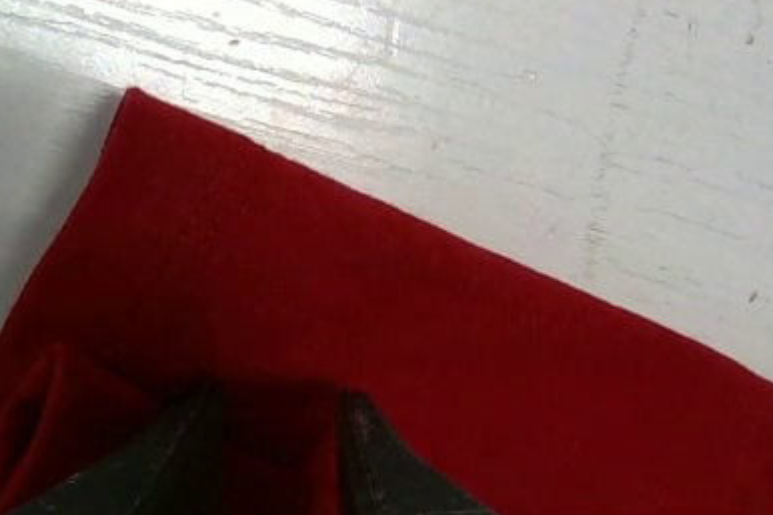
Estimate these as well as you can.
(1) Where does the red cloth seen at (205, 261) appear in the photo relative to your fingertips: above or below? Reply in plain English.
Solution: In the photo, the red cloth seen at (205, 261) is above the fingertips.
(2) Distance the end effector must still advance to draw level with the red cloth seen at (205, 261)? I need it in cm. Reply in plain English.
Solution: The forward distance from the fingertips along the gripper's axis to the red cloth seen at (205, 261) is 1.4 centimetres.
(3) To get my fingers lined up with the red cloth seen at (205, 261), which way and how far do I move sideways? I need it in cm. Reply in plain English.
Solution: Laterally, the red cloth seen at (205, 261) lies away from the gripper tips by 1.2 centimetres left.
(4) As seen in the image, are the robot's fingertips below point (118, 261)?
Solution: Yes.
